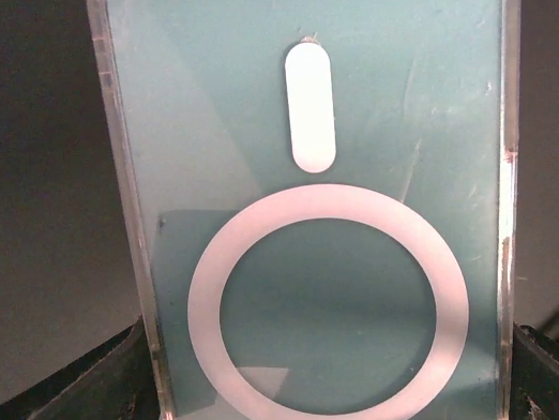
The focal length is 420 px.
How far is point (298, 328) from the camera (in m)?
0.085
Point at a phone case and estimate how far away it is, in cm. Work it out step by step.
Position in the image: (311, 96)
Edge pixels: (122, 198), (514, 198)
Size in the image = 514 − 122 = 392 px
True size ≈ 7.7 cm
Distance from the camera = focal length × true size ÷ size in the image = 420 × 7.7 ÷ 392 = 8.2 cm
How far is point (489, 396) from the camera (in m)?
0.088
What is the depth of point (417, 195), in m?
0.081
